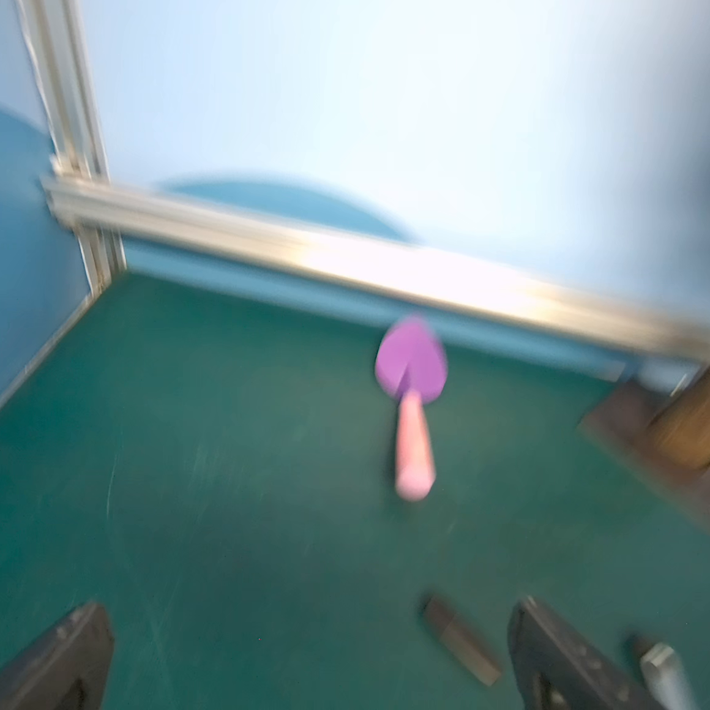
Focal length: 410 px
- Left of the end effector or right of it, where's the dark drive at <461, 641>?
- From what I can see, right.
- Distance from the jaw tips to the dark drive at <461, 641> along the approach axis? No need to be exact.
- 9 cm.
